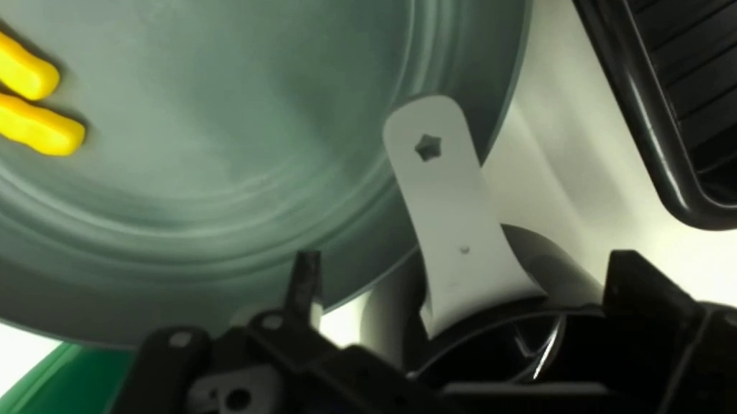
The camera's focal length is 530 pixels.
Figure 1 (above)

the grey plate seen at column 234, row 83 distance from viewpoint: 20.5 centimeters
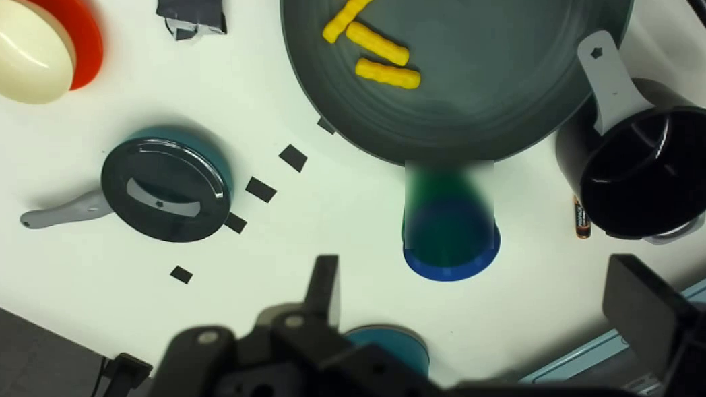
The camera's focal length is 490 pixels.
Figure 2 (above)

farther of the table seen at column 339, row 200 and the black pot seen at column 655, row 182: the table
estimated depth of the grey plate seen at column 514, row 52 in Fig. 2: 40.1 centimeters
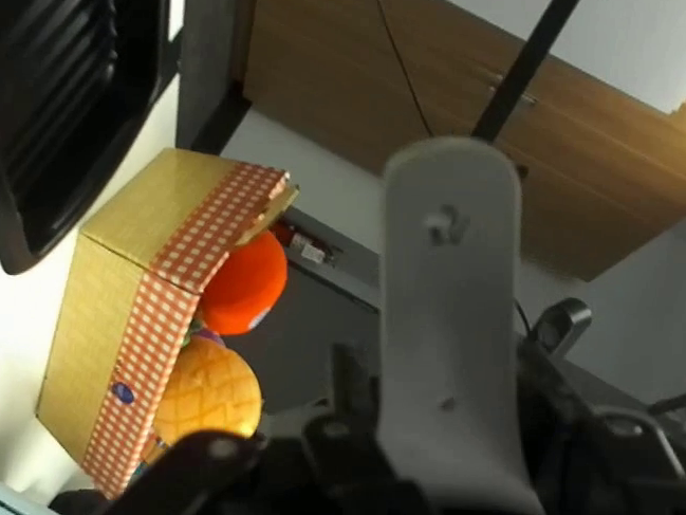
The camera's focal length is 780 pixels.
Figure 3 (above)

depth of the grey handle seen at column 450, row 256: 14.6 centimeters
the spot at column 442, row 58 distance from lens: 264.9 centimeters
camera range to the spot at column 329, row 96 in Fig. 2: 40.3 centimeters
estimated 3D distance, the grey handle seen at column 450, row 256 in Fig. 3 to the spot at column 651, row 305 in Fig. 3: 393.3 centimeters
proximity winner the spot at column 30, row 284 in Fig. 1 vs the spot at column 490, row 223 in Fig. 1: the spot at column 490, row 223 in Fig. 1
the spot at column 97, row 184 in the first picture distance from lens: 21.4 centimeters
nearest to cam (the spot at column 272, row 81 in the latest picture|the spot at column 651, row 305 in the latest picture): the spot at column 272, row 81 in the latest picture
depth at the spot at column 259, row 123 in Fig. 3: 369.9 centimeters
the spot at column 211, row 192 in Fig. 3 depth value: 57.8 centimeters
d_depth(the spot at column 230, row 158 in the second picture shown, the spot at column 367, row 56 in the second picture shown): 6.5 centimeters
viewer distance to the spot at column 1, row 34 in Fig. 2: 36.9 centimeters
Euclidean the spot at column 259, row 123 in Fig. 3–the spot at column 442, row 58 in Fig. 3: 127.8 centimeters
